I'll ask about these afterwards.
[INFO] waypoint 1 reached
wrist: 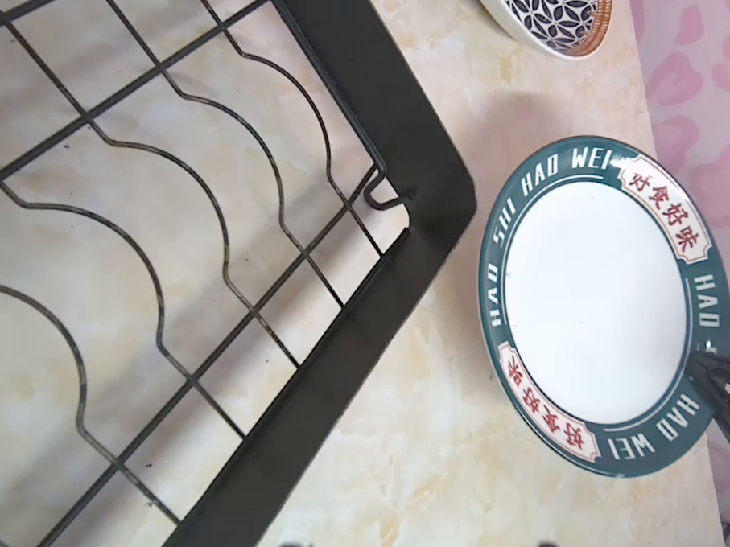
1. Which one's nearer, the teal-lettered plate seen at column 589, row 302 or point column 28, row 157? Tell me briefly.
I'd say point column 28, row 157.
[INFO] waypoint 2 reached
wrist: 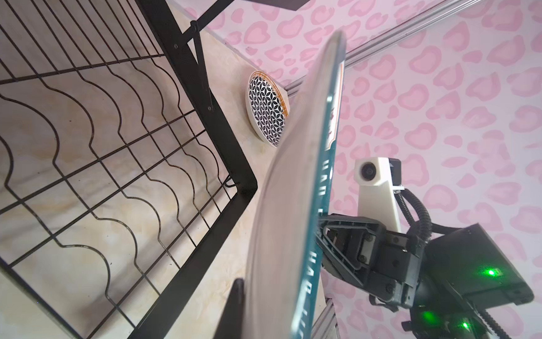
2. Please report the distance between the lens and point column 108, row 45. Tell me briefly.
Somewhere near 25.0 cm.
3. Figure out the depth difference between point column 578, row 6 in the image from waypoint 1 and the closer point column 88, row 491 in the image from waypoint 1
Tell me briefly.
The gap is 22.9 cm.
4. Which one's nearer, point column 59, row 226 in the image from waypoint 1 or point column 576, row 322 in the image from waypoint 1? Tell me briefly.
Point column 59, row 226 in the image from waypoint 1.
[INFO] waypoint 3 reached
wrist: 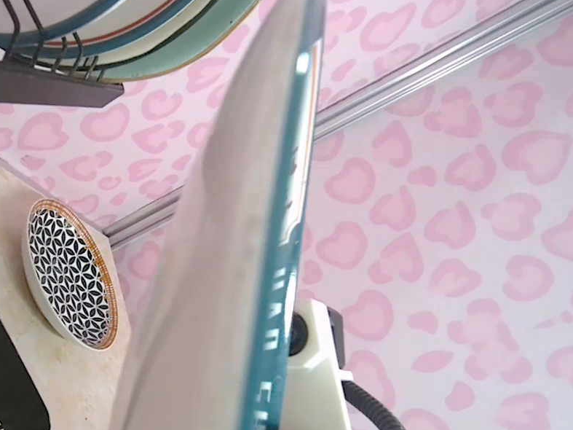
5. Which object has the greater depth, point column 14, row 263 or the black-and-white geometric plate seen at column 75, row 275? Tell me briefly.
Farther: the black-and-white geometric plate seen at column 75, row 275
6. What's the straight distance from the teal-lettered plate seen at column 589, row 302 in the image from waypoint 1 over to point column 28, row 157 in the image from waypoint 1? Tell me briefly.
Close to 29.9 cm.
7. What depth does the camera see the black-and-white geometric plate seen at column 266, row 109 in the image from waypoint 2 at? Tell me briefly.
Close to 59.4 cm.
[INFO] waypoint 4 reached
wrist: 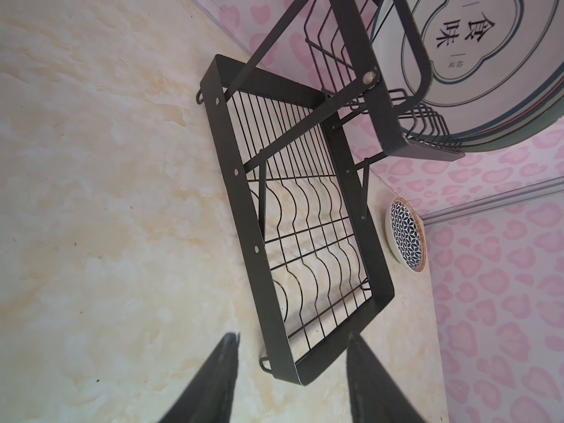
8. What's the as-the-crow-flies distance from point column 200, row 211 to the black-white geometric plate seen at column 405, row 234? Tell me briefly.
My estimate is 59.1 cm.
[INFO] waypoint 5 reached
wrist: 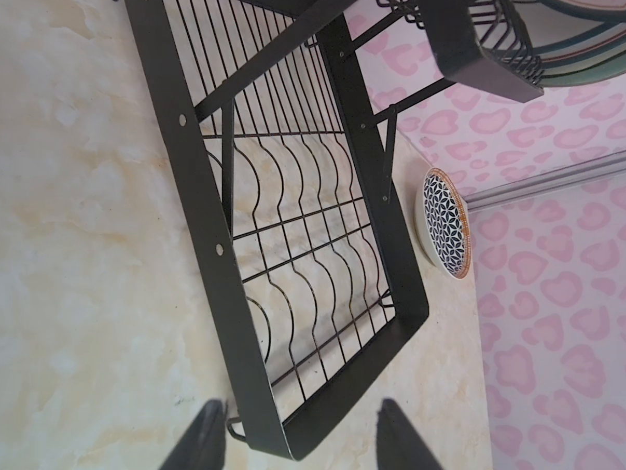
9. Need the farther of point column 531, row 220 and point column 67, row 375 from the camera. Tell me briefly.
Point column 531, row 220 is deeper.
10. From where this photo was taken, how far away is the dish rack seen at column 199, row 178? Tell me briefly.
25.4 cm from the camera.
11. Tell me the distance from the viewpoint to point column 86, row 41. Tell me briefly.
The camera is 26.8 cm from point column 86, row 41.
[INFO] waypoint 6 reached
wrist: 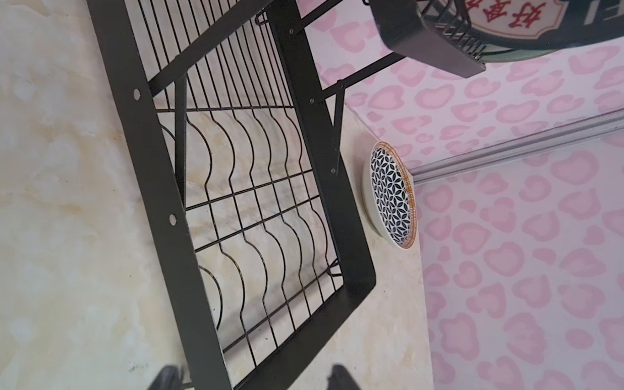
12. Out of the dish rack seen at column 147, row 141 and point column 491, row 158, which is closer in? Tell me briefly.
The nearer one is the dish rack seen at column 147, row 141.
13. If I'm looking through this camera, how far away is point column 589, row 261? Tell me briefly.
Somewhere near 74.6 cm.
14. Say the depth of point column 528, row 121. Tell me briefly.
81.6 cm from the camera.
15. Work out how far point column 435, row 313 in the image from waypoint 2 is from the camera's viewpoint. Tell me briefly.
About 25.6 cm from the camera.
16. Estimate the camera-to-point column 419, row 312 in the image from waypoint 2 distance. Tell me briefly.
Approximately 26.4 cm.
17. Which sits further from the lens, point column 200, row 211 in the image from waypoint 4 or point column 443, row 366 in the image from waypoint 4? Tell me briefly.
Probably point column 443, row 366 in the image from waypoint 4.
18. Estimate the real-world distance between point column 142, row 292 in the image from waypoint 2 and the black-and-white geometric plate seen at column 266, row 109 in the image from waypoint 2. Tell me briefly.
It's about 48.4 cm.
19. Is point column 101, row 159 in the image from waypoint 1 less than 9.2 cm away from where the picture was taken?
no
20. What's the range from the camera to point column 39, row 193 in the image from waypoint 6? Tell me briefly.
Somewhere near 21.7 cm.
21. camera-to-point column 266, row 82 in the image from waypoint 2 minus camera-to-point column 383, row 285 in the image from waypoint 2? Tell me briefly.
The gap is 38.5 cm.
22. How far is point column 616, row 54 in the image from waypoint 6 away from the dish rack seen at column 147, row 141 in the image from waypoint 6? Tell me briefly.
It comes to 77.8 cm.
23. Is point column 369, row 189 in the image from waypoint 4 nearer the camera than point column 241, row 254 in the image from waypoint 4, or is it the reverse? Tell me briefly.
Point column 241, row 254 in the image from waypoint 4 is closest.
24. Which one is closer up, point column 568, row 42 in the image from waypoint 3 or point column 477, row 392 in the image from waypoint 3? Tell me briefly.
Point column 477, row 392 in the image from waypoint 3, by the look of it.
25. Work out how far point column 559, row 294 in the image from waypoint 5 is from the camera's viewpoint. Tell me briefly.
Maybe 75.8 cm.
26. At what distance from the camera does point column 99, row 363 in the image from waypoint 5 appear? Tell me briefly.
It's 23.7 cm away.
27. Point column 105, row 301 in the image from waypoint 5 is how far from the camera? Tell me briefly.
It's 24.6 cm away.
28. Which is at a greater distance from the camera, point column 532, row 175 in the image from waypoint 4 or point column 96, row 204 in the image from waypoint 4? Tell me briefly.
Point column 532, row 175 in the image from waypoint 4.
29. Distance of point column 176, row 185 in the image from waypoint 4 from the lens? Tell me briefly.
Close to 31.0 cm.
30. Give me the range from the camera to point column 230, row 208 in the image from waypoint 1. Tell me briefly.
The depth is 24.2 cm.
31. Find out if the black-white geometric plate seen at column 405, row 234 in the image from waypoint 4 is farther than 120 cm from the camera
no
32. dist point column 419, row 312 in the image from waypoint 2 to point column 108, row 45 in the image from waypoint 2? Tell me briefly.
Somewhere around 49.3 cm.
